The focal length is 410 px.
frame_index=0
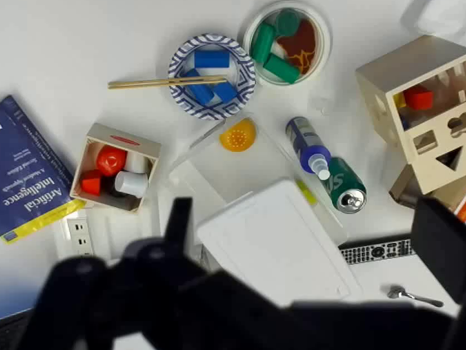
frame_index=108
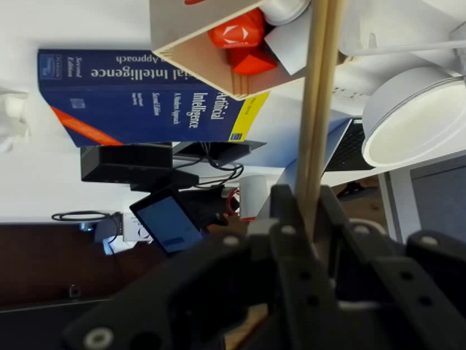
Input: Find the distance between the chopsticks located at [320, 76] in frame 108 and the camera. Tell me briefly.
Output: Somewhere near 5 inches.
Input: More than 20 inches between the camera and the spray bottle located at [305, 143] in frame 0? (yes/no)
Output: Yes.
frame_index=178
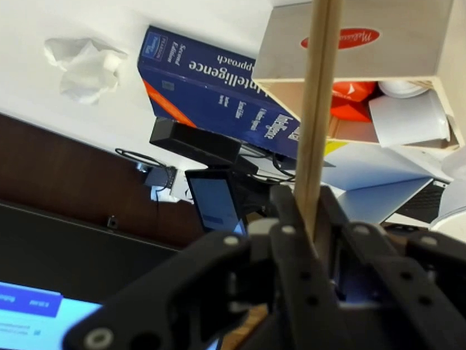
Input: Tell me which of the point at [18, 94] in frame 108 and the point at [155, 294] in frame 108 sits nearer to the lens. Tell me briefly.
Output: The point at [155, 294] in frame 108, I think.
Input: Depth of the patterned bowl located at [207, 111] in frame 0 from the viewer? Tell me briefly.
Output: Close to 29 inches.
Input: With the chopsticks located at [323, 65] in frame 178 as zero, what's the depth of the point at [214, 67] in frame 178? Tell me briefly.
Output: 10 inches behind.
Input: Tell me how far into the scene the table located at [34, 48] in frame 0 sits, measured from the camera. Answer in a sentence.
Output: I'd say 27 inches.
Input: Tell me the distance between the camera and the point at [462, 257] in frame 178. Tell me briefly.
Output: Depth: 4 inches.
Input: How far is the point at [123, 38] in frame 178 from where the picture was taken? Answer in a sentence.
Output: I'd estimate 18 inches.
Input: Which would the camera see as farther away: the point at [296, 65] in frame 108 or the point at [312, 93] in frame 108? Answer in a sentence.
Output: The point at [296, 65] in frame 108 is deeper.
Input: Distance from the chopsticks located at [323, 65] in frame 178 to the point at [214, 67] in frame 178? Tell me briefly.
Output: Best guess: 11 inches.
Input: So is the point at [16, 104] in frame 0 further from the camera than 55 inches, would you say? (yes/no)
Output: No.
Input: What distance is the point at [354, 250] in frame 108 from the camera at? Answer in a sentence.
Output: The camera is 5 inches from the point at [354, 250] in frame 108.
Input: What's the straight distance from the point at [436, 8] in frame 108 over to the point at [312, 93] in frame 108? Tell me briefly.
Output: Somewhere around 14 inches.
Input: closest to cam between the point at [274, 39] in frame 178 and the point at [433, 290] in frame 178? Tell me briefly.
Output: Looks like the point at [433, 290] in frame 178.
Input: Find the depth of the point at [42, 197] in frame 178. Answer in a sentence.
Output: The point at [42, 197] in frame 178 sits about 57 inches away.
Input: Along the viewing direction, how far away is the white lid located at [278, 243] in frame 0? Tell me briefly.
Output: Somewhere near 26 inches.
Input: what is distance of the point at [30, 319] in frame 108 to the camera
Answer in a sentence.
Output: It's about 52 inches away.
